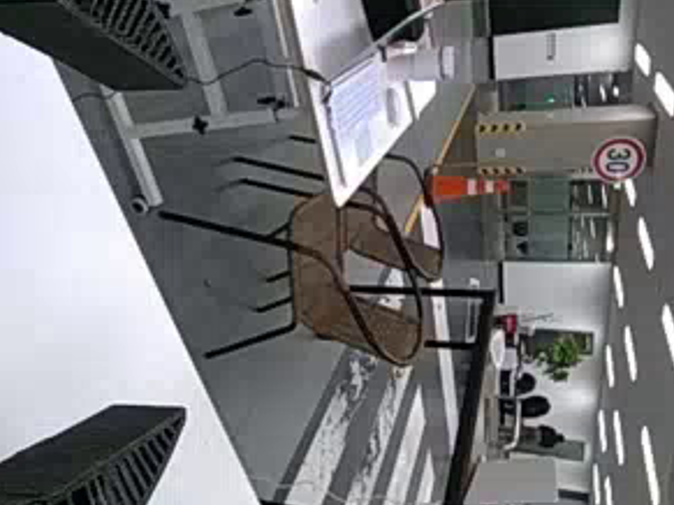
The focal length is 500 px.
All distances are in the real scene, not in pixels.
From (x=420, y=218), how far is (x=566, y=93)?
19.760 feet

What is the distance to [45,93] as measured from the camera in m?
0.45

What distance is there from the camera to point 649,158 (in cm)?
746.3

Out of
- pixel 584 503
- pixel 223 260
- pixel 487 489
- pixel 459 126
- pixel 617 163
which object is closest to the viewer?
pixel 487 489

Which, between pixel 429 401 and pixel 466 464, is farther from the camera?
pixel 429 401

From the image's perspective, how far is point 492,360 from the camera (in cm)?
194.6

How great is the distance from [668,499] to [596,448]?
3.86 m

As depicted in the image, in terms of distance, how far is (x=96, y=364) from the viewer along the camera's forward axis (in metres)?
0.50

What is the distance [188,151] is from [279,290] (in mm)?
821

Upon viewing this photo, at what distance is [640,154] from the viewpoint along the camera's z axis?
14.263ft

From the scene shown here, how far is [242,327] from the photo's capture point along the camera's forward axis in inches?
81.08

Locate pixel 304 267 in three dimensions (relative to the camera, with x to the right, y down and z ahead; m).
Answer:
(-0.101, 0.048, 1.637)

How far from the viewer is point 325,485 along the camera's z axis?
2842 mm

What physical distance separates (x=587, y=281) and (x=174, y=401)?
1044.3 cm

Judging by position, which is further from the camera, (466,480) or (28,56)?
(466,480)

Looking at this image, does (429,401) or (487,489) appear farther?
(429,401)

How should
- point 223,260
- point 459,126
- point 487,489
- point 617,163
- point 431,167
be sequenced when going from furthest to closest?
point 459,126 > point 431,167 > point 617,163 > point 223,260 > point 487,489

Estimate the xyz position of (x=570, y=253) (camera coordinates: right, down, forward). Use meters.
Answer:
(4.904, 0.024, 10.120)

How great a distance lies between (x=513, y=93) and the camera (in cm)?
948.5

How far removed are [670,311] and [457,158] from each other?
11.452 feet

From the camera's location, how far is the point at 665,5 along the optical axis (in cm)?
650.2

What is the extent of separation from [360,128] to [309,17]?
0.32m

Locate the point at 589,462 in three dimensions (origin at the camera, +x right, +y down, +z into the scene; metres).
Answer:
(5.086, 4.236, 9.686)
